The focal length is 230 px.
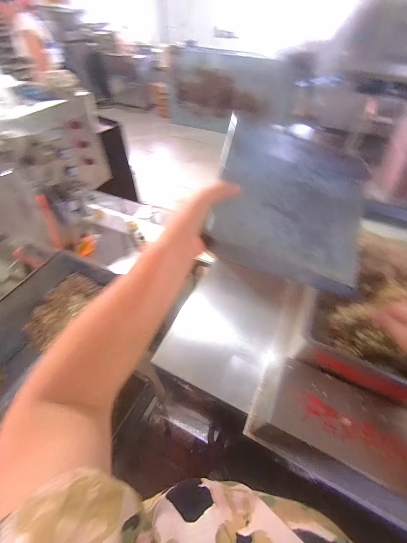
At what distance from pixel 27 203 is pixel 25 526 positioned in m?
1.15

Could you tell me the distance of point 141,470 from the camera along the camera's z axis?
3.629 ft

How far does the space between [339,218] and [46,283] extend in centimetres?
104.9

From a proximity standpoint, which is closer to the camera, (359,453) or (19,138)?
(359,453)

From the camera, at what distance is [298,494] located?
2.956 feet

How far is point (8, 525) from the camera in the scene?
0.459 feet

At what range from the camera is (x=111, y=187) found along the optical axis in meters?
2.06

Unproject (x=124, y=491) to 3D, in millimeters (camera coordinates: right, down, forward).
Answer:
(-61, 168, 179)

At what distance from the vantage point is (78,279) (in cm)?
99.4

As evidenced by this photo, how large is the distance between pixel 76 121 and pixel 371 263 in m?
1.22

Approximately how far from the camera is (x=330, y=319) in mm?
433

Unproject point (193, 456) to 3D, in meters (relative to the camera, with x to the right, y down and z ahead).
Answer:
(-0.049, 0.896, 1.133)

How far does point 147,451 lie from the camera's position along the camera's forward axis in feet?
3.79

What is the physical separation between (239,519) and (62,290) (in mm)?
957

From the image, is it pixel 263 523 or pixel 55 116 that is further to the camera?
pixel 55 116

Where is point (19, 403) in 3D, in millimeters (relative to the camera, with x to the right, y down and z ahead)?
(-166, 119, 210)

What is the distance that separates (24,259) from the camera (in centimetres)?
157.2

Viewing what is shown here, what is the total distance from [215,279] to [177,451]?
953 mm

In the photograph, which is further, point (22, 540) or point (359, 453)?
point (359, 453)

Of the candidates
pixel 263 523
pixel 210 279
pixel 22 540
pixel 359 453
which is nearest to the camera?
pixel 22 540

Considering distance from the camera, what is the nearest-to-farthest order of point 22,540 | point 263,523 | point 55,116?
point 22,540 → point 263,523 → point 55,116

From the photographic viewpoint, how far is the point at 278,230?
378mm

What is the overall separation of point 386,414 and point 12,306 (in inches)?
45.28
